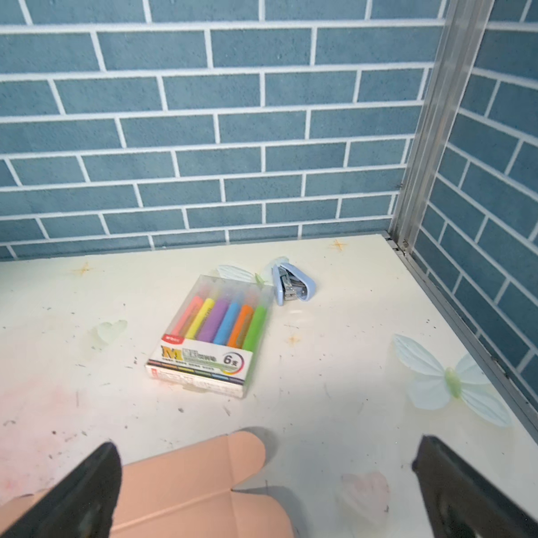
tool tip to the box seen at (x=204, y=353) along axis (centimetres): 18.0
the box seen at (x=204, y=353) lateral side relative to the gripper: left
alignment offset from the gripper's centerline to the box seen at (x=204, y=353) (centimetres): 5.7 left and 11.1 down
